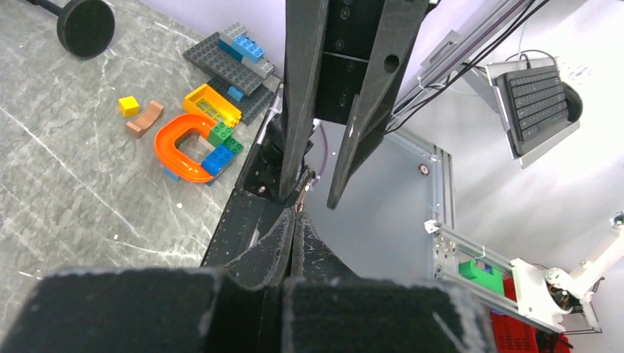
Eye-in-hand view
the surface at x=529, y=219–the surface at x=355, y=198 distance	1164mm
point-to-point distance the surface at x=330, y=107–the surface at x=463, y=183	1263mm
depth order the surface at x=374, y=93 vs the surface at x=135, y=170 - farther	the surface at x=135, y=170
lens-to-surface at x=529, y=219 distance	1462mm
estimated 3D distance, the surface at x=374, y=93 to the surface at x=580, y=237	1868mm
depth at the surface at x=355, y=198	752mm
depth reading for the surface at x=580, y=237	1504mm
